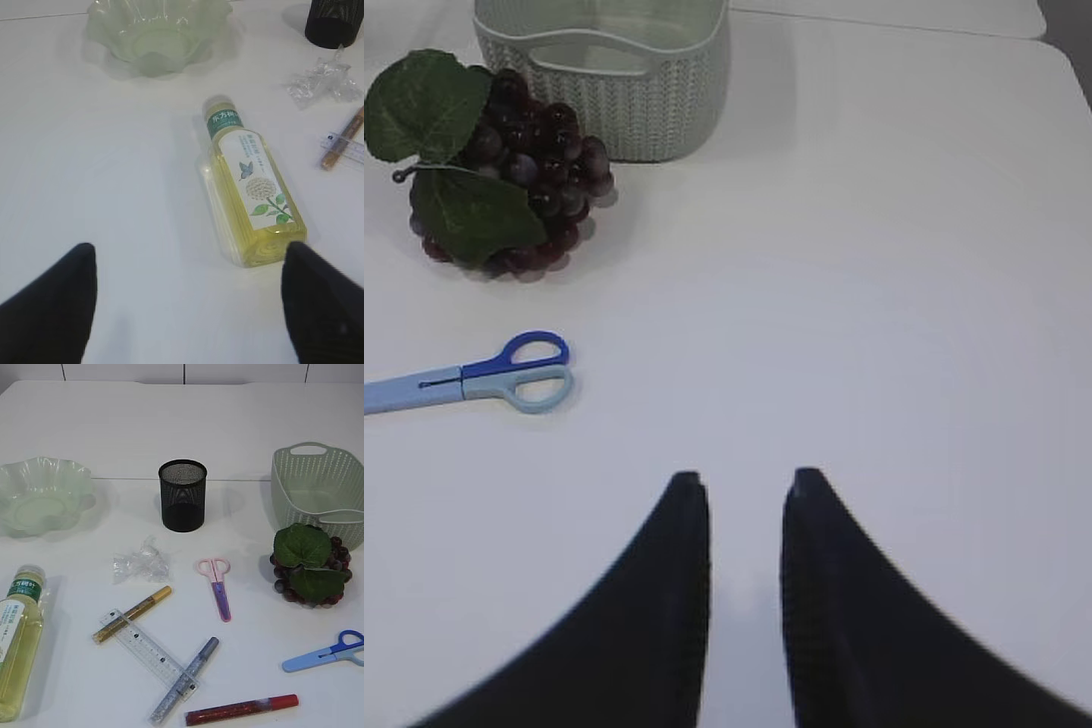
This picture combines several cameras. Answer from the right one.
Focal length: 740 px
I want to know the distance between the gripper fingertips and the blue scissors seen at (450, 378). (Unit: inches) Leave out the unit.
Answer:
12.1
